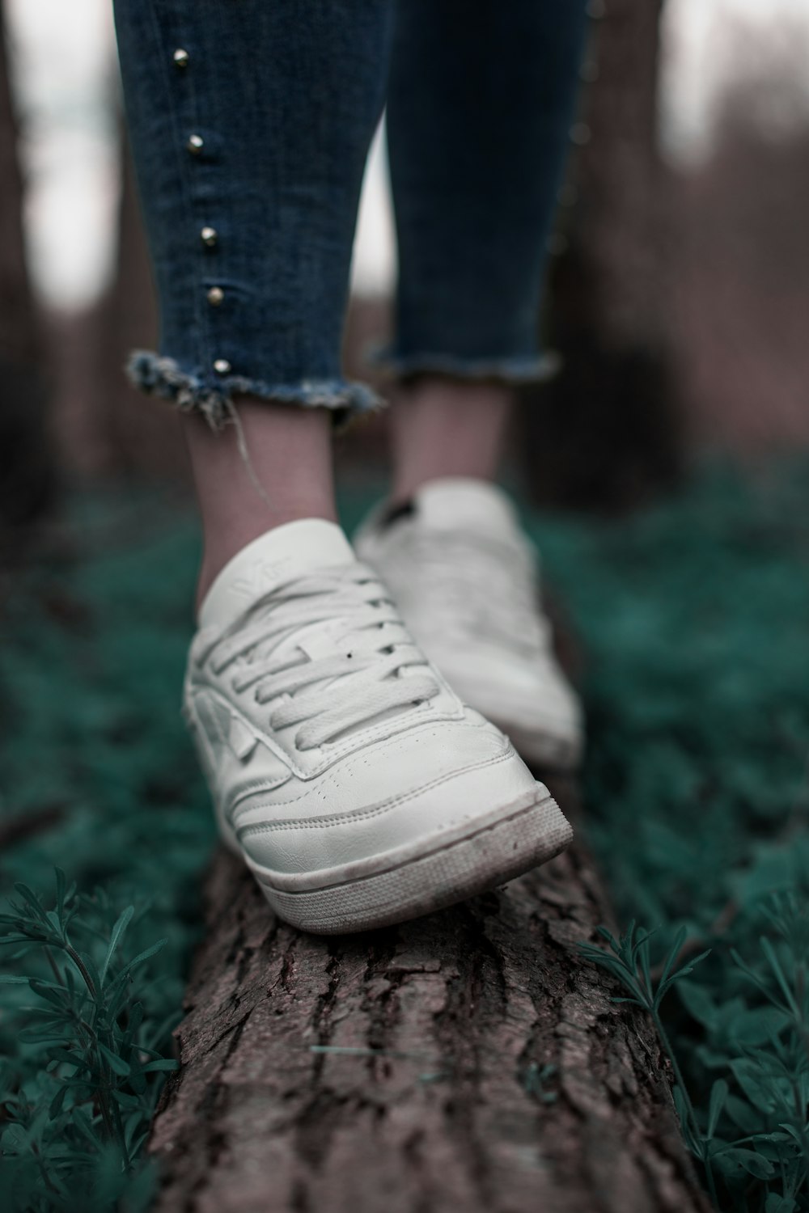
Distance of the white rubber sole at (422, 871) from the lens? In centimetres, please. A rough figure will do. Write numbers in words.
forty-seven centimetres
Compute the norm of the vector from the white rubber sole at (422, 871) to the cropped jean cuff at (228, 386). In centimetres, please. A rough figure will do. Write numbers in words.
twenty-two centimetres
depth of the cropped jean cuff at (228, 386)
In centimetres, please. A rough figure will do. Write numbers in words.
fifty-six centimetres
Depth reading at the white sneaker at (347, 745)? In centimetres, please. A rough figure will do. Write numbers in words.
fifty-one centimetres
